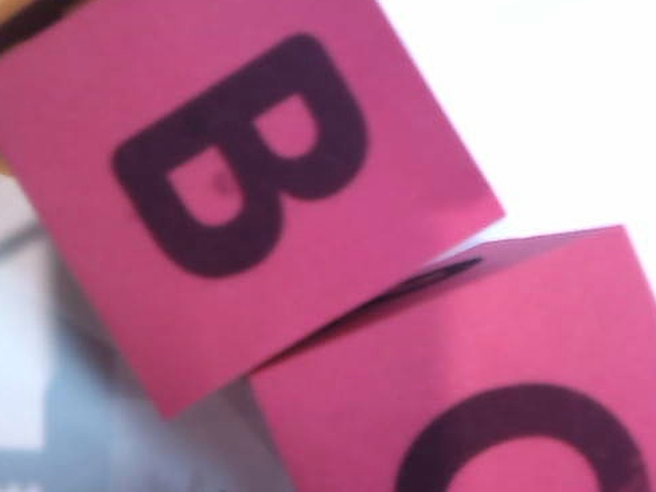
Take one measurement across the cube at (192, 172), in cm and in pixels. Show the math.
Actual size: about 5.0 cm
Edges: (62, 252), (401, 45)
Size in pixels = sqrt((401 - 62)^2 + (252 - 45)^2) = 397 px
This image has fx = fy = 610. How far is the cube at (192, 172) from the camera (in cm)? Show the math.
Distance from the camera = focal length * actual size / size in pixels = 610 * 5.0 / 397 = 7.7 cm
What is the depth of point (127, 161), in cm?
7.8
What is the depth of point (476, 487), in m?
0.077
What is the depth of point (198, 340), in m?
0.077
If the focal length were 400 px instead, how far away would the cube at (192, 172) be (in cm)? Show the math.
Distance from the camera = focal length * actual size / size in pixels = 400 * 5.0 / 397 = 5.0 cm
